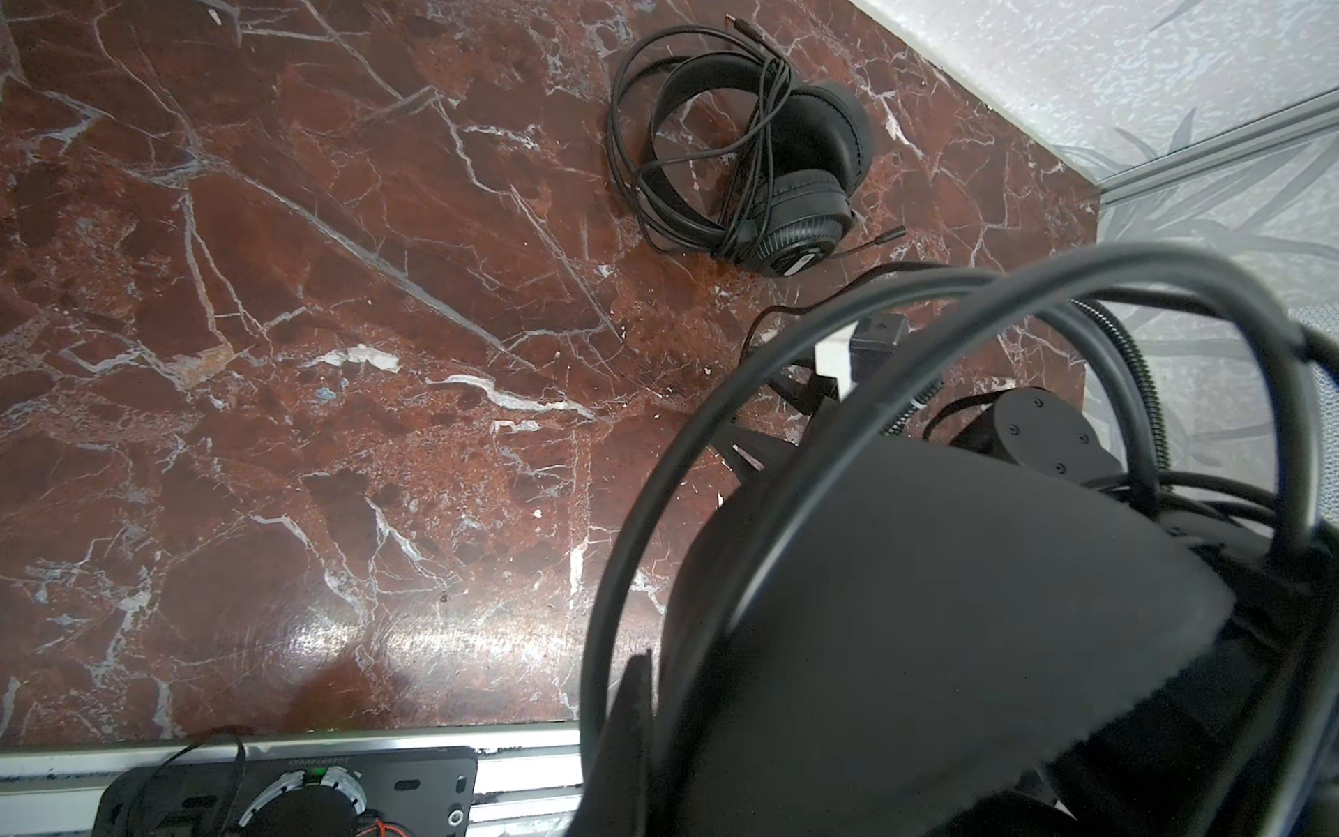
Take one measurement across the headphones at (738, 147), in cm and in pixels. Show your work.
Real size ≈ 21.2 cm
Opposite edges: (615, 188), (862, 108)
Size in the image = √((862 − 615)² + (188 − 108)²) = 260 px
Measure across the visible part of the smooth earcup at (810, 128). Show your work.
Real size ≈ 8.6 cm
Opposite edges: (774, 117), (872, 149)
Size in the image = √((872 − 774)² + (149 − 117)²) = 103 px
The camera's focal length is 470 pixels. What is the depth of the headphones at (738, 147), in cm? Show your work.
Depth = focal length × real size ÷ size in the image = 470 × 21.2 ÷ 260 = 38.3 cm
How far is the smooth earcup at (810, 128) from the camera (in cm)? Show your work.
Depth = focal length × real size ÷ size in the image = 470 × 8.6 ÷ 103 = 39.2 cm
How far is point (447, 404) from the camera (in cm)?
34.8
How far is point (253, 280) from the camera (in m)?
0.303
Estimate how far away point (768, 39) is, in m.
0.473
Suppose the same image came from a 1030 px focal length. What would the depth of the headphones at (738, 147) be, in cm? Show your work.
Depth = focal length × real size ÷ size in the image = 1030 × 21.2 ÷ 260 = 84.0 cm
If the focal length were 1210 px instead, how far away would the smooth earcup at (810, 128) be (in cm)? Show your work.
Depth = focal length × real size ÷ size in the image = 1210 × 8.6 ÷ 103 = 101.0 cm
